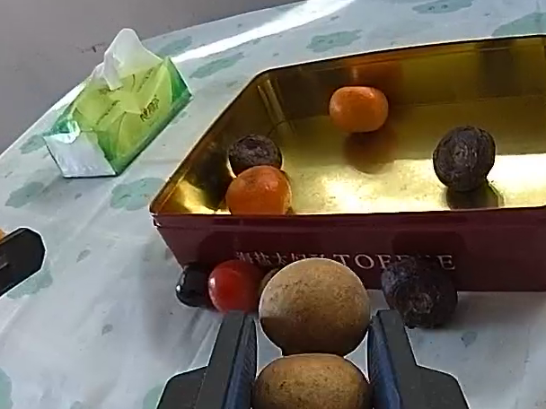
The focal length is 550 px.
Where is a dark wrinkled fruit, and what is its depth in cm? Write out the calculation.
Position in the image: (466, 149)
Edge pixels: (448, 187), (479, 127)
Size in pixels = √((479 - 448)² + (187 - 127)²) = 68 px
Physical size ≈ 3.9 cm
Distance = focal length × physical size / size in pixels = 550 × 3.9 / 68 = 31.5 cm
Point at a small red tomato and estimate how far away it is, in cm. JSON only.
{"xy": [232, 279], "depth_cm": 28.7}
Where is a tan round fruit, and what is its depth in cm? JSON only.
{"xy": [312, 404], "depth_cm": 10.0}
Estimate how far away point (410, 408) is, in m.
0.084
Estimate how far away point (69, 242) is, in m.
0.428
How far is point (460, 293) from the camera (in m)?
0.260
